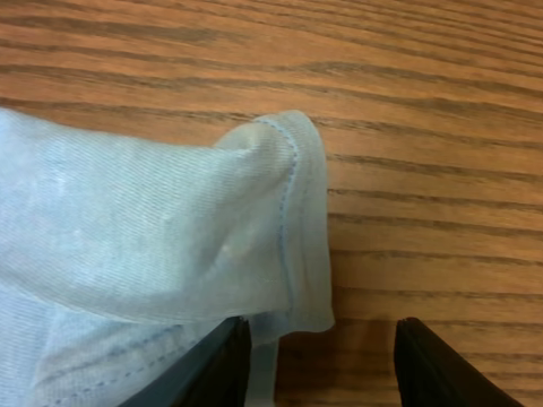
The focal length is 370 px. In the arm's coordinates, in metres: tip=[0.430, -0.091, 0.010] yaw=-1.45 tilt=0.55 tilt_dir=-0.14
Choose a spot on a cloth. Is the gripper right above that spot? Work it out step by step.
Cloth: at (139, 239)
Spot straight below the gripper: (312, 321)
Gap right in the picture ~ -0.049 m
Gap up in the picture ~ 0.025 m
Picture right, in the arm's axes = (cos(yaw), sin(yaw)) = (cos(-1.45), sin(-1.45)) = (0.121, -0.993)
Picture up, in the arm's axes = (-sin(yaw), cos(yaw)) = (0.993, 0.121)
Move = gap right * picture right + gap up * picture up = -0.049 * (0.121, -0.993) + 0.025 * (0.993, 0.121) = (0.019, 0.052) m
Target = tip + move = (0.430, -0.091) + (0.019, 0.052) = (0.449, -0.039) m
Length of the move = sqrt(0.019**2 + 0.052**2) = 0.055 m
Lined up (within 0.02 m)? 0.055 >= 0.02, so no
